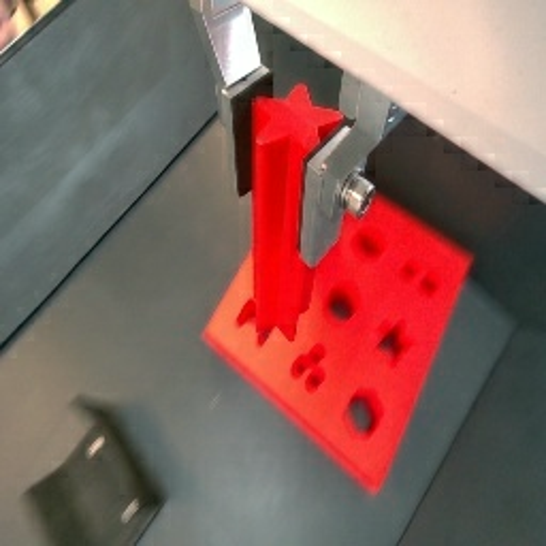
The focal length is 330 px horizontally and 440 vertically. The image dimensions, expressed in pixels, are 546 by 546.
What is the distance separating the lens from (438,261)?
39.8cm

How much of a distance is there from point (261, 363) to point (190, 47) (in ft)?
1.292

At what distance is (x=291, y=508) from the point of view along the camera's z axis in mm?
380

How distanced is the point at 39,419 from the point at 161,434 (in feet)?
0.557

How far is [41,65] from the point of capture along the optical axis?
0.447 meters

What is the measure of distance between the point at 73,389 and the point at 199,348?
17.5 cm

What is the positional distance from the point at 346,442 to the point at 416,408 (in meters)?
0.109

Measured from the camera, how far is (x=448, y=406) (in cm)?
39.6

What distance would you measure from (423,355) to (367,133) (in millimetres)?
315

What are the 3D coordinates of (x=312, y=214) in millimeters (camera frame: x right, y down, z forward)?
(16, -15, 115)

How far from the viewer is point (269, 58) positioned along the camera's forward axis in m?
0.504

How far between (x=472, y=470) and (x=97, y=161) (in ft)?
1.855

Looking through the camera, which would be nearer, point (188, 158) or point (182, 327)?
point (182, 327)

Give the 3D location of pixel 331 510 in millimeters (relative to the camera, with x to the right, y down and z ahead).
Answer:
(74, 203, 375)

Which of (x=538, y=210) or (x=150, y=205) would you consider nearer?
(x=538, y=210)

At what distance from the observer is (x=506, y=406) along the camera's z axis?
365 mm

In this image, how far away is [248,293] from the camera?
16.07 inches

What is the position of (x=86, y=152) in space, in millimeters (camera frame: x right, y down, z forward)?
(-264, -132, 482)

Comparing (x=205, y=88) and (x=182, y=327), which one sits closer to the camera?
(x=182, y=327)

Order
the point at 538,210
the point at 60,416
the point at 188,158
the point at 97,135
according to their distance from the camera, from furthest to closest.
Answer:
the point at 188,158 → the point at 97,135 → the point at 60,416 → the point at 538,210

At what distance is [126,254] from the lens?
19.61 inches

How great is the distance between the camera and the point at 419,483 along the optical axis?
1.230ft

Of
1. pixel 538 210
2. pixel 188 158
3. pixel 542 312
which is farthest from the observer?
pixel 188 158
